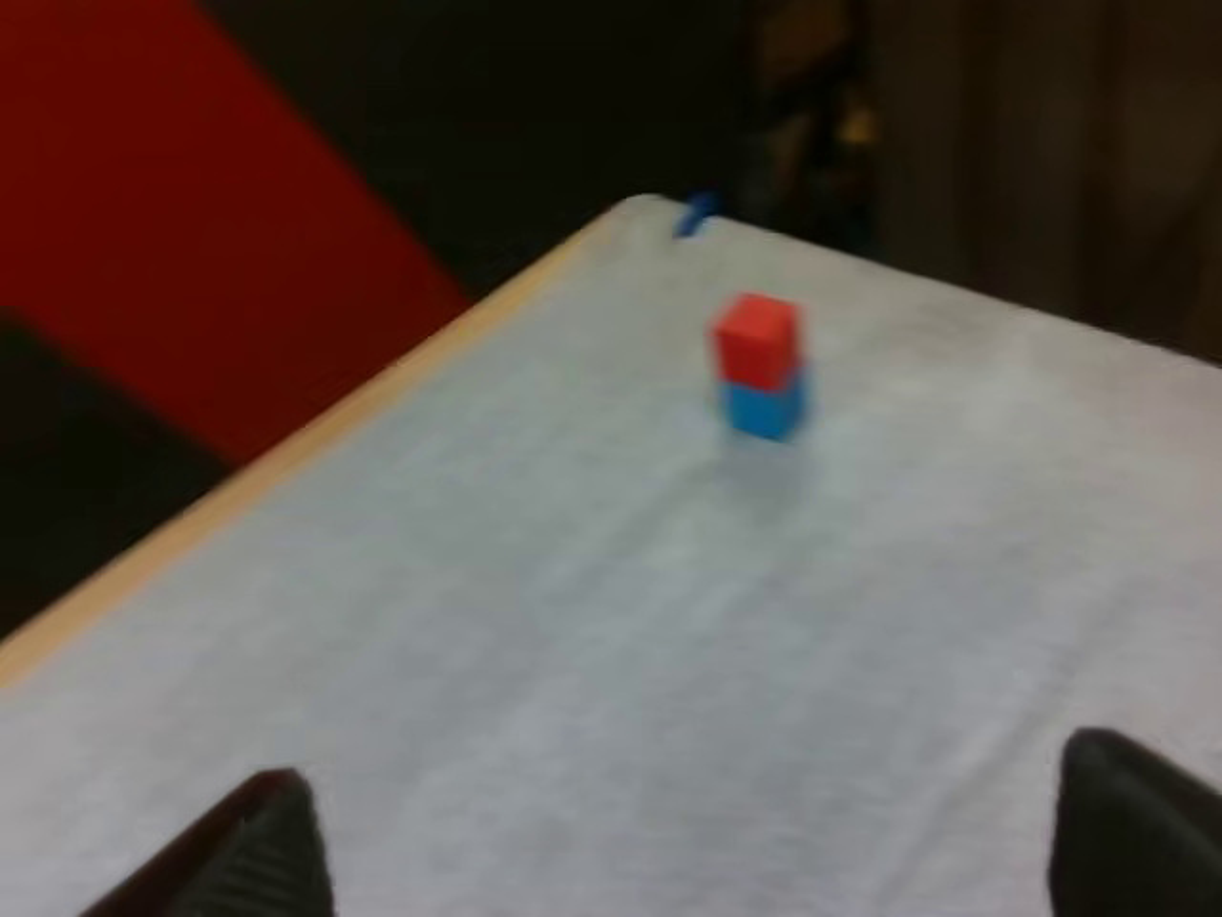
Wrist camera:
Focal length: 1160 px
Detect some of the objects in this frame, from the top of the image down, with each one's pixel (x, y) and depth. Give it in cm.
- blue clip: [701, 207]; 92.0 cm
- red cube: [757, 342]; 66.3 cm
- blue cube: [758, 413]; 70.3 cm

